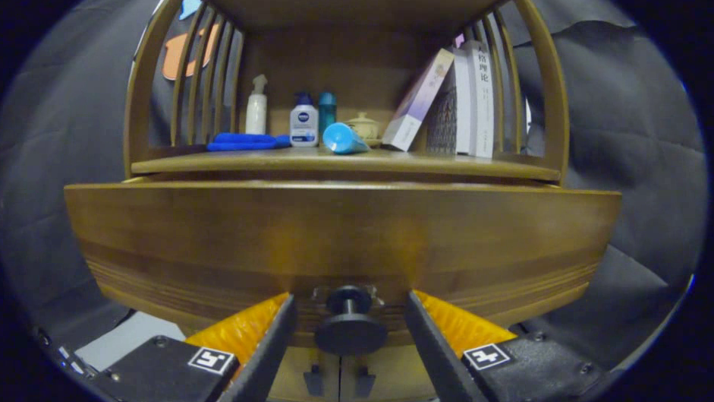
Looking through the camera, the spot at column 469, row 48 is about 358 mm away.
The spot at column 341, row 112 appears at a camera distance of 539 mm.
The distance between the lens and the spot at column 432, row 109 is 512 mm.
Between the spot at column 488, row 58 and the spot at column 173, row 62, the nearer to the camera turns out to be the spot at column 488, row 58.
When the spot at column 475, row 328 and the spot at column 160, row 113 are compared by distance to the camera, the closer is the spot at column 475, row 328.
